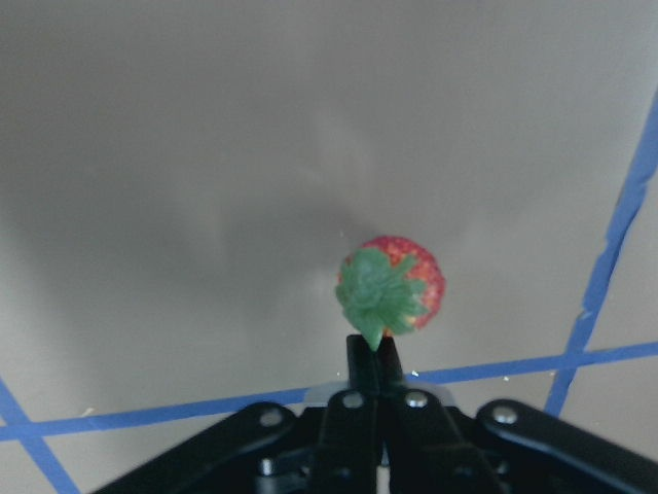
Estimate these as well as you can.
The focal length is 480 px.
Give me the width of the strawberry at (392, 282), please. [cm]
The strawberry at (392, 282): about 3.2 cm.
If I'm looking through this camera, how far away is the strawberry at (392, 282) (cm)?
Roughly 14.8 cm.
